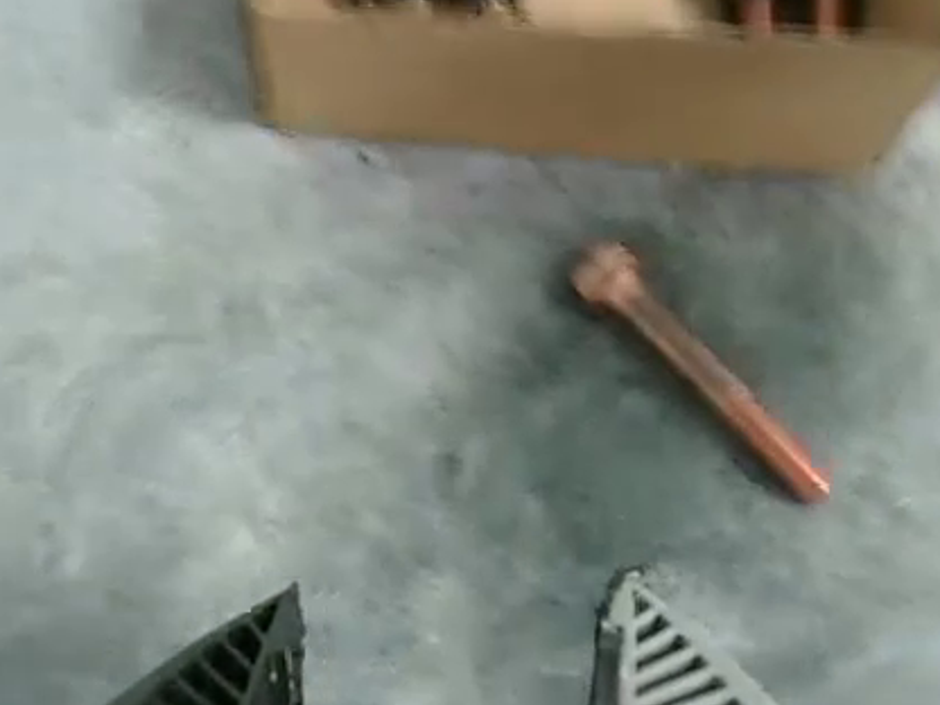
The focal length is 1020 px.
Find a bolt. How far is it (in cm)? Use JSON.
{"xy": [699, 373], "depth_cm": 23.1}
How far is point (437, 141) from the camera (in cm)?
25.2
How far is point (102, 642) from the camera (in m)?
0.225
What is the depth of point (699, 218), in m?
0.245
